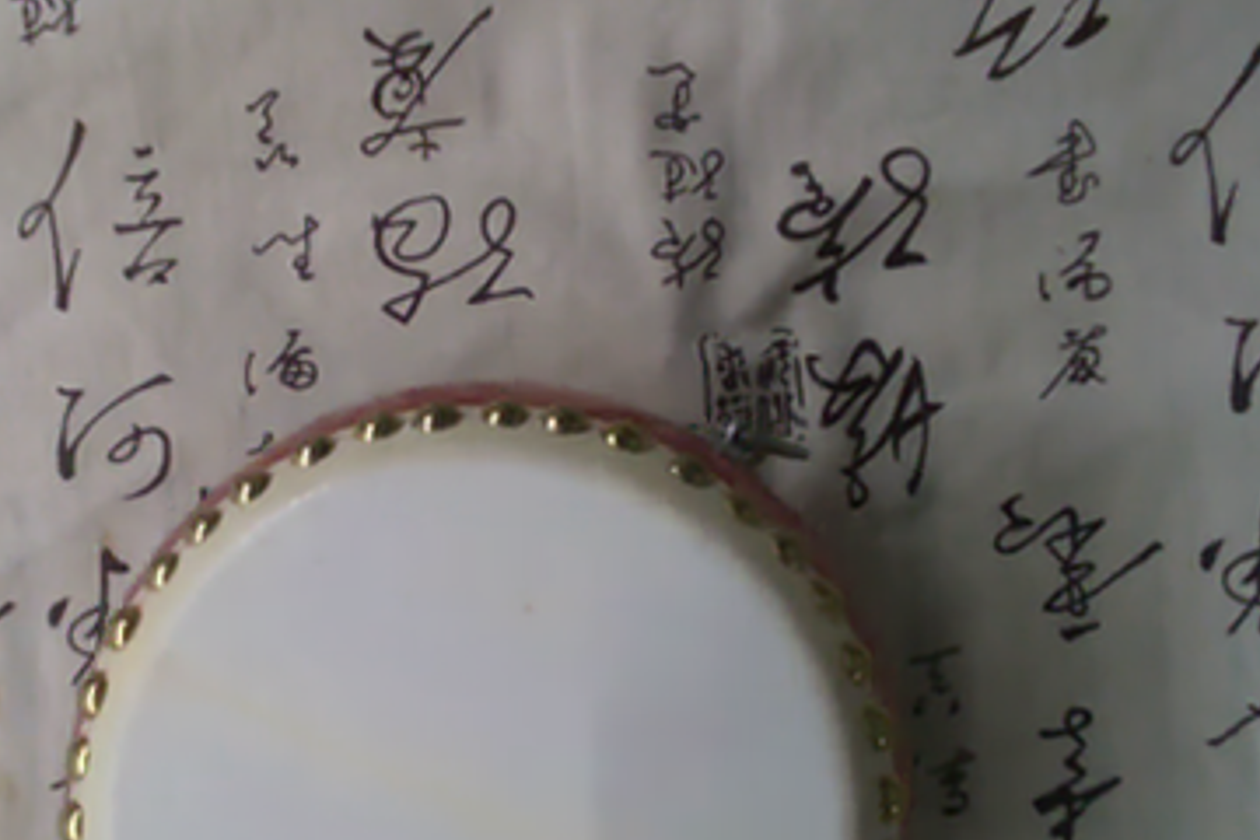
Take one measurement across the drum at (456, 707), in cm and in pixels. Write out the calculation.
Physical span ~ 15.7 cm
Edges: (77, 701), (885, 714)
Span in the image = sqrt((885 - 77)**2 + (714 - 701)**2) = 808 px
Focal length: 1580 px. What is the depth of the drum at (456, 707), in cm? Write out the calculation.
Depth = focal length * physical span / span in the image = 1580 * 15.7 / 808 = 30.7 cm
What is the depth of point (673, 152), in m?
0.410
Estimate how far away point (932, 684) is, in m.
0.407
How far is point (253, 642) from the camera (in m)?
0.306
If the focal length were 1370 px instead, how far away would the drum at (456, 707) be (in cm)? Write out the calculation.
Depth = focal length * physical span / span in the image = 1370 * 15.7 / 808 = 26.6 cm
